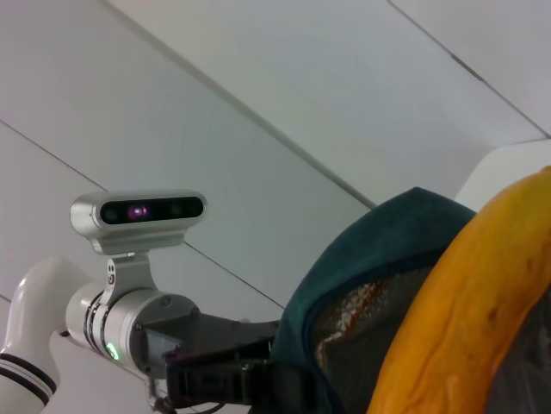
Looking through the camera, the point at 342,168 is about 47.0 inches away.
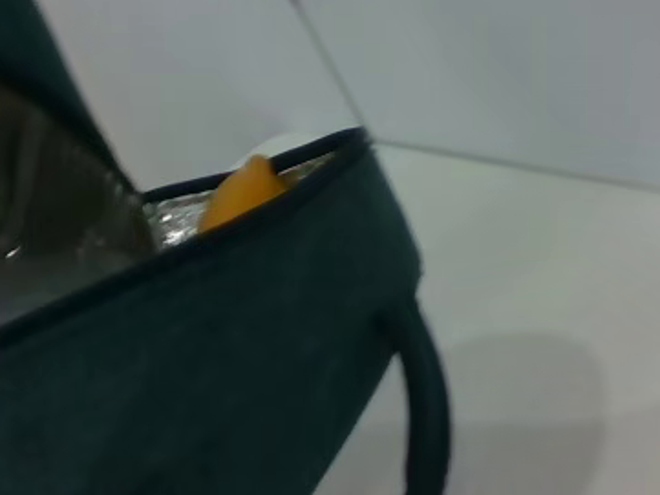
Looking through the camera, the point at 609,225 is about 21.1 inches away.
